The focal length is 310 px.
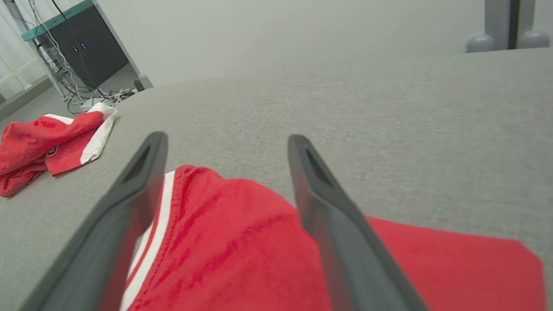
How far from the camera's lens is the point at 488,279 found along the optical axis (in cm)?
16.0

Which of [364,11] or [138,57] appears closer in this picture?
[364,11]

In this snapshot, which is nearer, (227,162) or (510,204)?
(510,204)

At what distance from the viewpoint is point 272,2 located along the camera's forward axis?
2.112 ft

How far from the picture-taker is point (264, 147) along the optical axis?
304 mm

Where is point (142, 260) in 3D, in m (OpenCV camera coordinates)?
(-0.089, 0.070, 0.202)

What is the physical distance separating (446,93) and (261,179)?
0.593 feet

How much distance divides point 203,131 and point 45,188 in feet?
0.733

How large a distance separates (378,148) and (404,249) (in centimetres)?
9.6

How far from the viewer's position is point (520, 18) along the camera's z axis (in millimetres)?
504

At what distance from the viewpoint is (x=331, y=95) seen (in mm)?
343

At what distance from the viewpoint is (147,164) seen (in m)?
0.086

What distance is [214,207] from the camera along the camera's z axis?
0.218 metres

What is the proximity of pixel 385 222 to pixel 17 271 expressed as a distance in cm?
32.1

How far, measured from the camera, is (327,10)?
608 millimetres

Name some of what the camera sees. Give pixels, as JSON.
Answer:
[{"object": "dark cabinet", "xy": [87, 48]}]

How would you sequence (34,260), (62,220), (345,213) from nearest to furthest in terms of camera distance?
(345,213) → (34,260) → (62,220)

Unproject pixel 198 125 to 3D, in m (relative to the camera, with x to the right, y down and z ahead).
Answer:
(-0.098, -0.038, 0.384)
